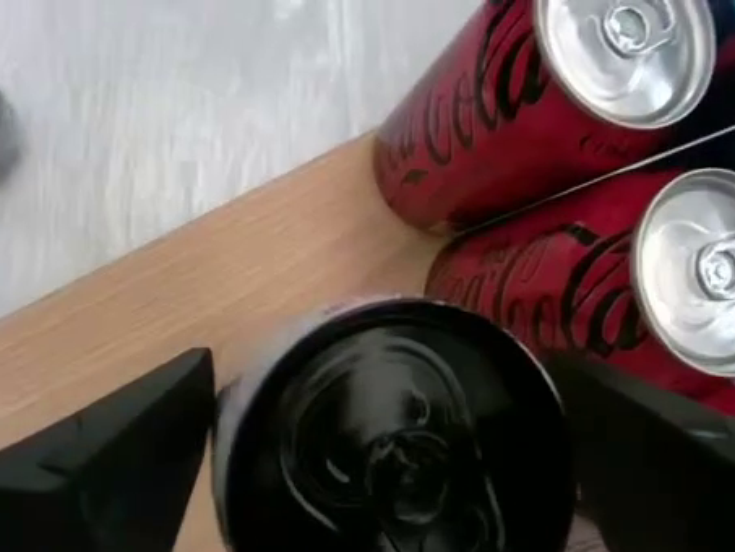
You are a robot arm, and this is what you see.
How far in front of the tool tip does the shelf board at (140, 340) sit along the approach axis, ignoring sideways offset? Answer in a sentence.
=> Along the gripper's pointing direction, the shelf board at (140, 340) lies ahead of the fingertips by 9.9cm.
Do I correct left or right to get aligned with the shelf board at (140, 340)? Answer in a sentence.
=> Relative to the gripper, the shelf board at (140, 340) is on the left.
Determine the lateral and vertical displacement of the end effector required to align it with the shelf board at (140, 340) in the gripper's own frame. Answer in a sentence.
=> The sideways and vertical offset from the gripper's axis to the shelf board at (140, 340) is 8.9cm to the left and 3.9cm down.
